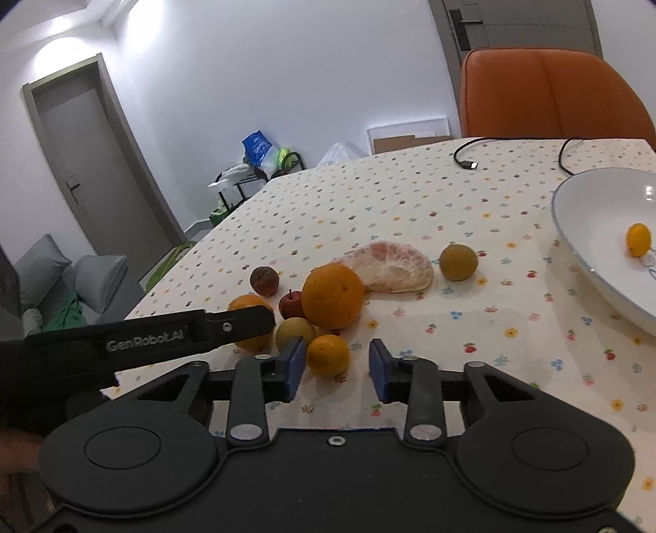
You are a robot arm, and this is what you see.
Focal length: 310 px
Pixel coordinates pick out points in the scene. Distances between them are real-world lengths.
distance from the point at (164, 142) to the point at (479, 197) is roughly 263.6 cm
Weighing the point at (527, 309) against the point at (149, 132) for camera distance, the nearer is the point at (527, 309).
The point at (479, 197) has a depth from the camera of 27.6 cm.
